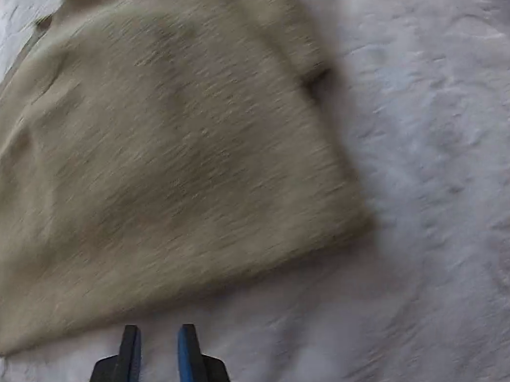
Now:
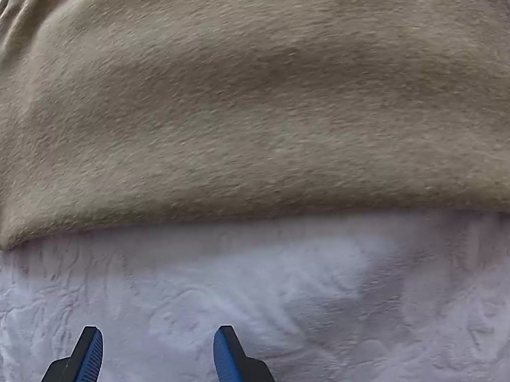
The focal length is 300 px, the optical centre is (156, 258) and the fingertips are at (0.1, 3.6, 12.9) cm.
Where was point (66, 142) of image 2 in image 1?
[16, 290]
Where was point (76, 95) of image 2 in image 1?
[12, 260]
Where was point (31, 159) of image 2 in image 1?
out of view
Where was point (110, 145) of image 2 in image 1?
[40, 286]
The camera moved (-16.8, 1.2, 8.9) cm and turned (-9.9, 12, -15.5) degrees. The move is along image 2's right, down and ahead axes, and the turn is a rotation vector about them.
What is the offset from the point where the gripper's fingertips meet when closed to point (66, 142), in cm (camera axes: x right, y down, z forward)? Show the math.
Match in image 1: (16, 290)
Lens distortion: too large to triangulate
Depth by eye ~ 16.7 cm
Right of the camera ~ -5.5 cm
Down from the camera ~ -7.1 cm
Offset = (right, down, depth) - fingertips = (-5.5, -7.1, 16.7) - (0.1, 3.6, 12.9) = (-5.6, -10.7, 3.8) cm
If I closed now, would that point be between the fingertips? no
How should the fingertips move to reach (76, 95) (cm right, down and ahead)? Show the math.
Match in image 1: (12, 260)
Lens distortion: too large to triangulate
Depth by eye ~ 16.0 cm
Right of the camera ~ -5.0 cm
Down from the camera ~ -10.0 cm
Offset = (right, down, depth) - fingertips = (-5.0, -10.0, 16.0) - (0.1, 3.6, 12.9) = (-5.1, -13.6, 3.1) cm
If I closed now, would that point be between the fingertips? no
